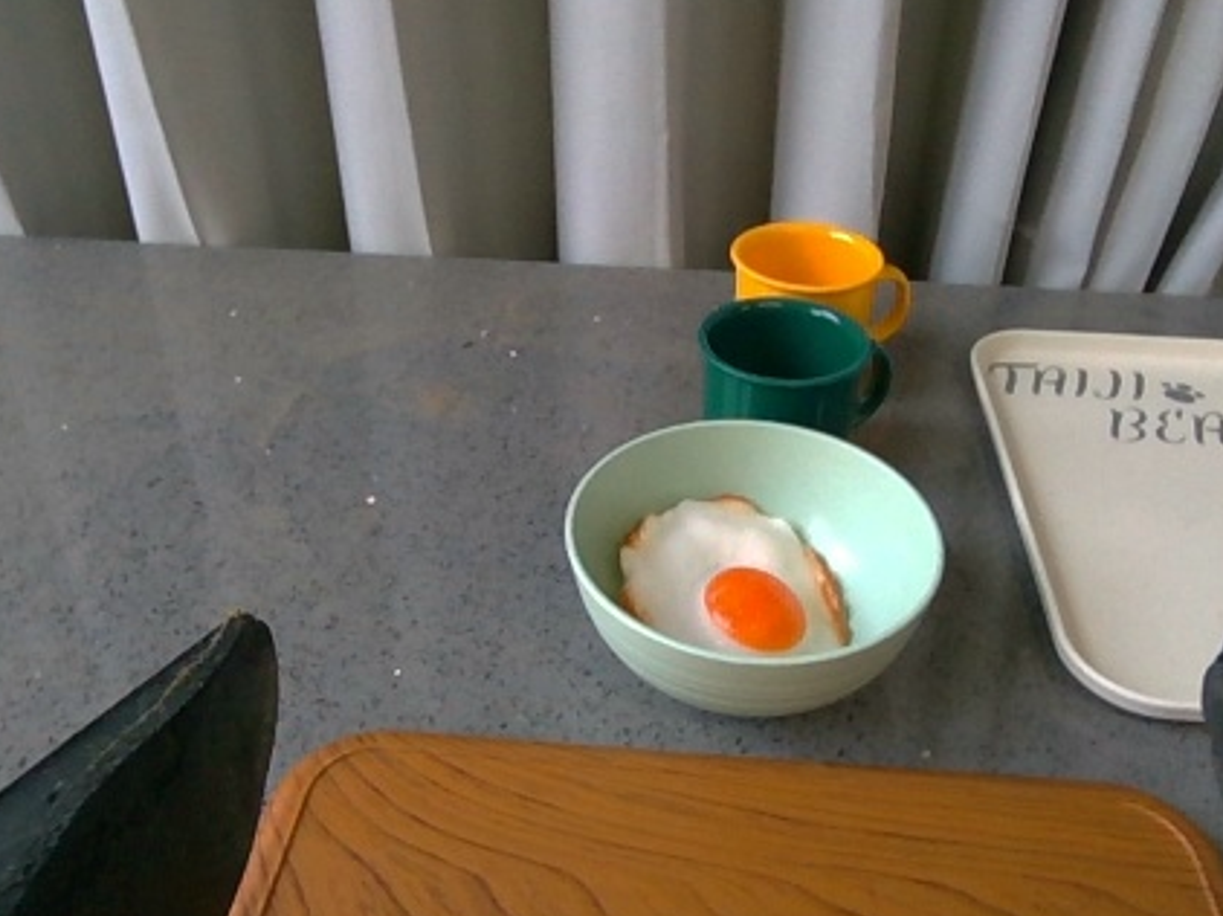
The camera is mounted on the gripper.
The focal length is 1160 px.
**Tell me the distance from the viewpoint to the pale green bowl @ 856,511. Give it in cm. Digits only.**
44

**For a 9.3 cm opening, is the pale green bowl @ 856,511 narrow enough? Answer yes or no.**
No

